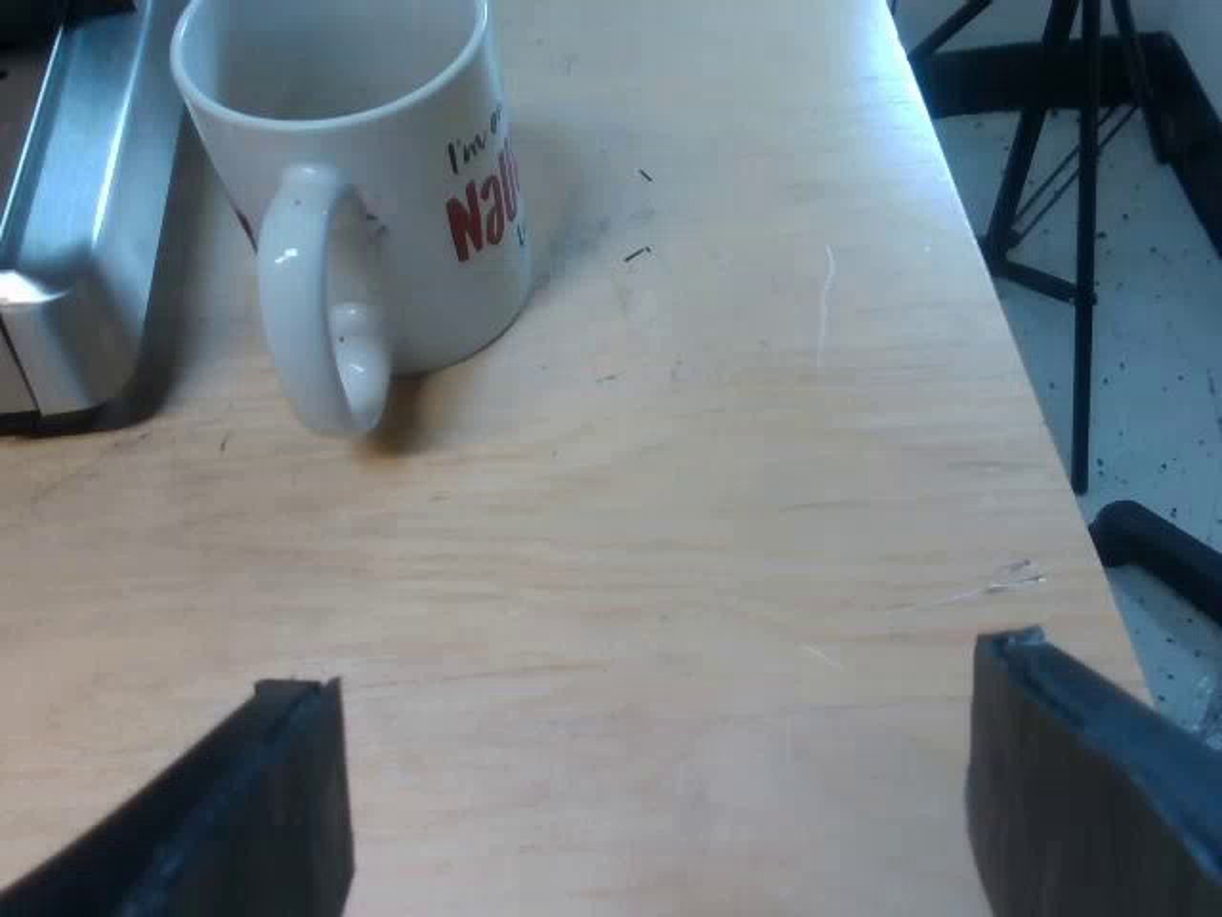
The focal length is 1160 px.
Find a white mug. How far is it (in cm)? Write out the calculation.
Location: (363, 182)
Opposite edges: (241, 224), (516, 174)
Apparent span = √((516 − 241)² + (224 − 174)²) = 280 px
True span ≈ 7.7 cm
Distance = focal length × true span / apparent span = 1160 × 7.7 / 280 = 31.9 cm
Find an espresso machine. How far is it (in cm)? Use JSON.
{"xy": [77, 211], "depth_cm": 33.1}
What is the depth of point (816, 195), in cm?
39.8
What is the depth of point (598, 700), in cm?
29.7
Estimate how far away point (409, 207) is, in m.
0.30
